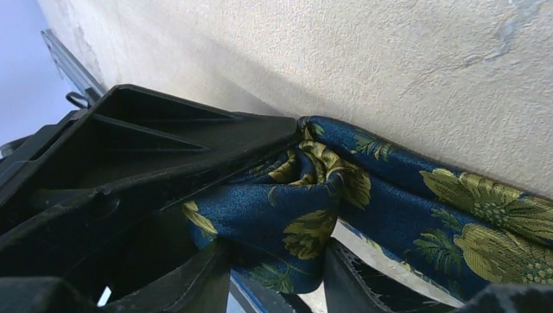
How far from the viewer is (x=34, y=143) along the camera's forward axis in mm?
144

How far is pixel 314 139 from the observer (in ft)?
0.491

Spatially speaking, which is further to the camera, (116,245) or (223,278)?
(116,245)

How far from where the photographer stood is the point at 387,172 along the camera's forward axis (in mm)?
127

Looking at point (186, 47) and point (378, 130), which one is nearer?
point (378, 130)

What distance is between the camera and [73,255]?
0.113m

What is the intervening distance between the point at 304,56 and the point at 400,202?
6.5cm

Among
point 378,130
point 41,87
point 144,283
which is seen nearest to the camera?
point 378,130

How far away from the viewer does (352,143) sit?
0.438 feet

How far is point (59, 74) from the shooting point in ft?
2.292

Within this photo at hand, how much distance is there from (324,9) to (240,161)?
60mm

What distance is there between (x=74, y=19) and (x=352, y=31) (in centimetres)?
43.1

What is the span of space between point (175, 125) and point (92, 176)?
38 mm

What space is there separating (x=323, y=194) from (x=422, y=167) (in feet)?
0.107

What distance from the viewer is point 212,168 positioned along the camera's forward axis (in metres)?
0.134

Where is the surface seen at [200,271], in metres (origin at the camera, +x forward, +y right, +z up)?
(0.096, -0.019, -0.029)

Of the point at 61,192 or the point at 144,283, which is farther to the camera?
the point at 144,283

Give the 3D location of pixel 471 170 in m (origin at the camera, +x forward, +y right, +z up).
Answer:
(0.109, 0.057, -0.004)

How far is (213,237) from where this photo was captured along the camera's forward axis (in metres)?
0.142

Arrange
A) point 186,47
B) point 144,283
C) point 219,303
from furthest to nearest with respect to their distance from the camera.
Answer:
point 186,47 → point 144,283 → point 219,303

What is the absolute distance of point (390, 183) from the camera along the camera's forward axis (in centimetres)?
12.9

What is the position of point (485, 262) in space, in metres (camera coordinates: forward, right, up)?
(0.110, 0.062, -0.031)

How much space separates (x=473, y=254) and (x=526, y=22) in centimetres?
6.8
